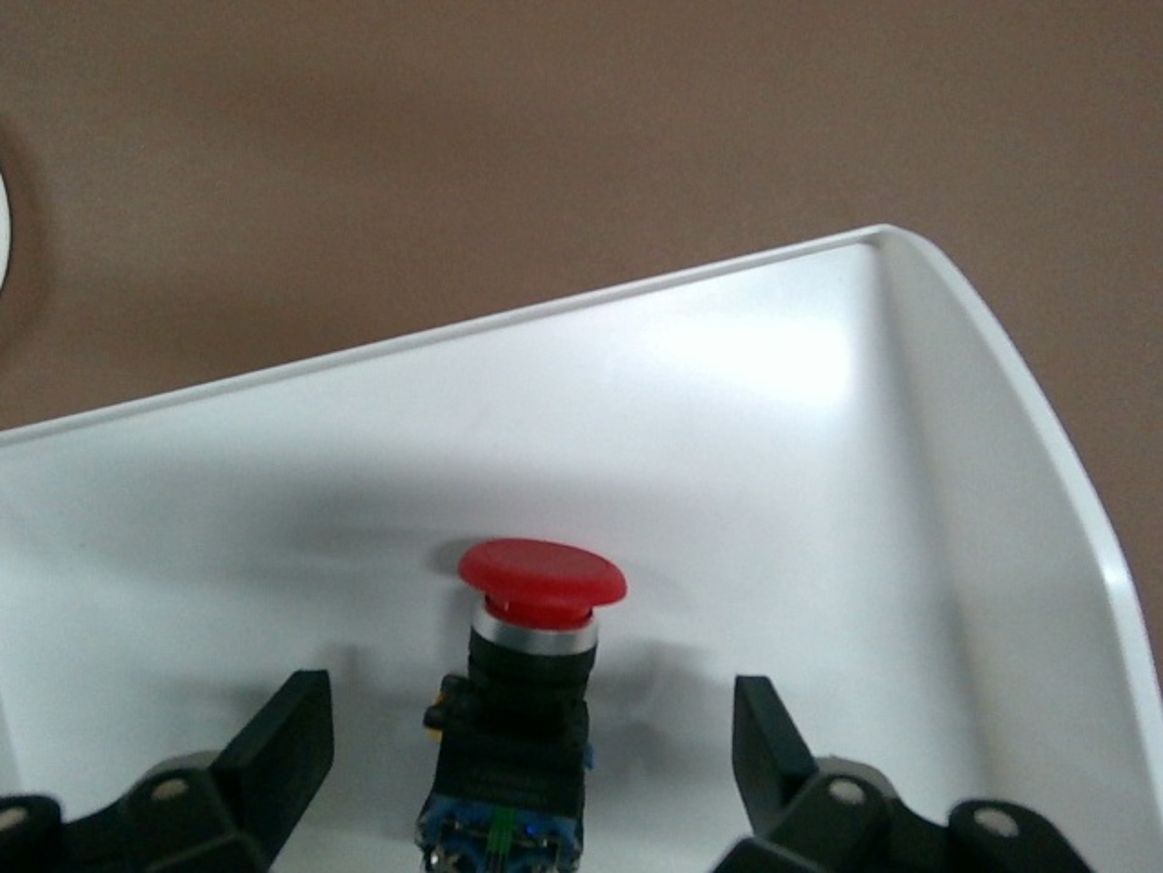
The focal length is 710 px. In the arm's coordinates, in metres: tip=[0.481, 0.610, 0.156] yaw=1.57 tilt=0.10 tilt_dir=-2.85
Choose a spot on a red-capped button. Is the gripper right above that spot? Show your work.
Red-capped button: pixel (538, 619)
Spot straight below the gripper: (539, 695)
Offset right in the picture ≈ 0.000 m
Offset up in the picture ≈ 0.018 m
Picture right, in the arm's axes = (cos(yaw), sin(yaw)) = (cos(1.57), sin(1.57)) = (0.001, 1.000)
Picture up, in the arm's axes = (-sin(yaw), cos(yaw)) = (-1.000, 0.001)
Move = offset right × picture right + offset up × picture up = 0.000 × (0.001, 1.000) + 0.018 × (-1.000, 0.001) = (-0.018, 0.000) m
Goal = tip + move = (0.481, 0.610) + (-0.018, 0.000) = (0.463, 0.610) m
Distance to move = √((-0.018)² + 0.000²) = 0.018 m
Lined up (within 0.02 m)? 0.018 < 0.02, so yes
